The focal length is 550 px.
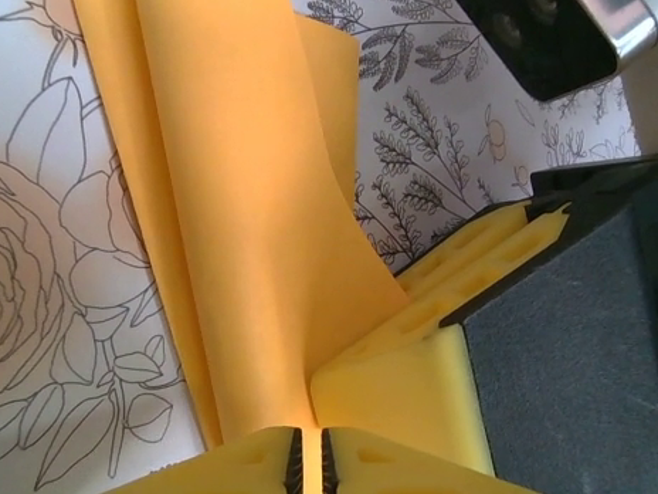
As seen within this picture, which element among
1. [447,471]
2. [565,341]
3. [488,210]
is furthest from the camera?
[488,210]

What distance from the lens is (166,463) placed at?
4.11 inches

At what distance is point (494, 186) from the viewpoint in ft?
0.61

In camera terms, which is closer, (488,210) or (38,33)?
(38,33)

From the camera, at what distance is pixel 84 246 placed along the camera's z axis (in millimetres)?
96

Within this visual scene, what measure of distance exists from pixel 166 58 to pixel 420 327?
68mm

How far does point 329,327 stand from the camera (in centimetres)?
12.2

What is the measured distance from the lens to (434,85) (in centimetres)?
16.6

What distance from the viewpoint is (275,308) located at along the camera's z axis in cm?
11.2

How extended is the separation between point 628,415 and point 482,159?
0.334ft

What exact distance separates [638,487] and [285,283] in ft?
0.24

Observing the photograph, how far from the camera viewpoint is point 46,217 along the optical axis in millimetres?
92

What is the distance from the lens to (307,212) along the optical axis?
119 mm

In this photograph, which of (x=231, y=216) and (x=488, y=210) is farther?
(x=488, y=210)

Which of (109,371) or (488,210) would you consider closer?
(109,371)

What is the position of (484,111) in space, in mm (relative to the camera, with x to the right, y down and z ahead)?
(51, -44, 184)

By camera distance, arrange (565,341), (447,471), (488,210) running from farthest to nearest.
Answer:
(488,210) → (565,341) → (447,471)

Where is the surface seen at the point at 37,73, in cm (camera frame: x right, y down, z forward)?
(-5.0, -3.0, 9.2)

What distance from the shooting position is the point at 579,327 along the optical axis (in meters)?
0.10

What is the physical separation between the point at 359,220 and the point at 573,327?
0.06m

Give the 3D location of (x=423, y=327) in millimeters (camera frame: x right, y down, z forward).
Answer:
(17, 15, 102)

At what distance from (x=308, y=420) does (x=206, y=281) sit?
0.123 ft

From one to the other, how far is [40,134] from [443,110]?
11.5 cm
